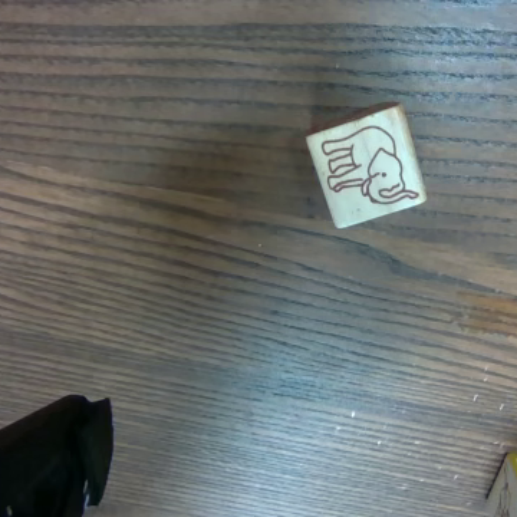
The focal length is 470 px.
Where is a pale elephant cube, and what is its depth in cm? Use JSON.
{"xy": [366, 168], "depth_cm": 13.9}
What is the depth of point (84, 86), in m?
0.163
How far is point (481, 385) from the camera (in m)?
0.199
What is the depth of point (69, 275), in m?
0.188
